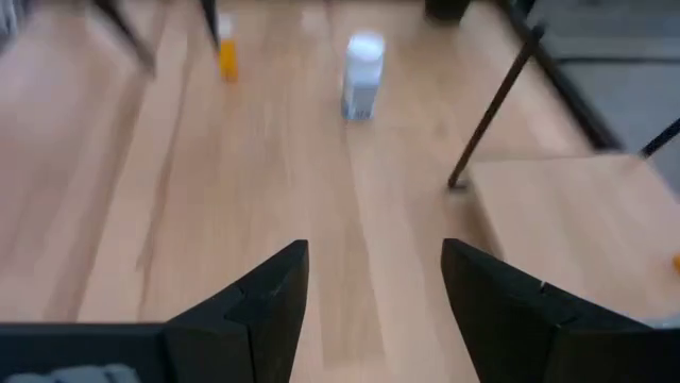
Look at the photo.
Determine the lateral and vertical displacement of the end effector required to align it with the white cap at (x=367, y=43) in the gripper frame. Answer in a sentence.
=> Aligning the claw with the white cap at (x=367, y=43) in the gripper frame takes 0.6 in right and 3.0 in up.
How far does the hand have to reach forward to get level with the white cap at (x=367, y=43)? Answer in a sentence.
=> Only counting the approach direction, the white cap at (x=367, y=43) is forward of the fingertip plane by 11.6 in.
